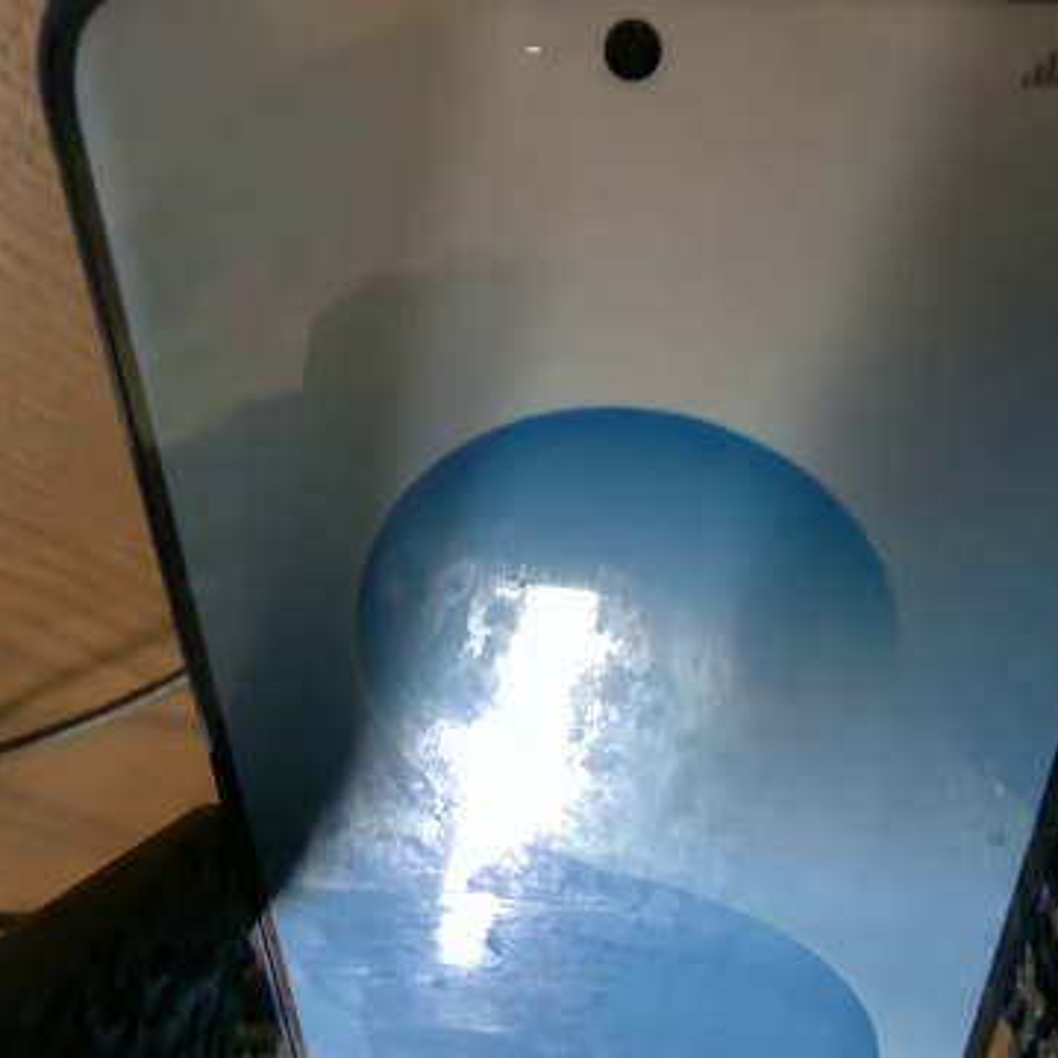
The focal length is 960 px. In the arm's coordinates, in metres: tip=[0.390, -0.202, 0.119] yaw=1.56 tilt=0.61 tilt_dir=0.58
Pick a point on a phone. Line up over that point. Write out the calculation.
Phone: at (662, 312)
Spot straight below the gripper: (630, 867)
Offset right in the image ≈ 0.009 m
Offset up in the image ≈ 0.052 m
Image right, in the arm's axes = (cos(yaw), sin(yaw)) = (cos(1.56), sin(1.56)) = (0.011, 1.000)
Image up, in the arm's axes = (-sin(yaw), cos(yaw)) = (-1.000, 0.011)
Move = offset right * image right + offset up * image up = 0.009 * (0.011, 1.000) + 0.052 * (-1.000, 0.011) = (-0.052, 0.010) m
New position = tip + move = (0.390, -0.202) + (-0.052, 0.010) = (0.338, -0.192) m
Distance to move = sqrt((-0.052)^2 + 0.010^2) = 0.053 m
Lined up already (within 0.02 m)? 0.053 >= 0.02, so no
